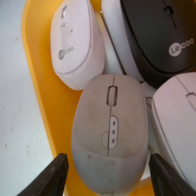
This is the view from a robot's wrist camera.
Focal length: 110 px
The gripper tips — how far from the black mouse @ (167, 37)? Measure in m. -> It measures 0.109m.
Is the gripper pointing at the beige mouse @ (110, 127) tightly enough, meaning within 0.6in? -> nope
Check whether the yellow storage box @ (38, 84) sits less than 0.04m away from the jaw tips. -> nope
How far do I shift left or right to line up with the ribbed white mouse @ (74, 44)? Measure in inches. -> 1.6in left.
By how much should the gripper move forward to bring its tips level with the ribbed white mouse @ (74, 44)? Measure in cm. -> Roughly 6.2cm ahead of the tips.
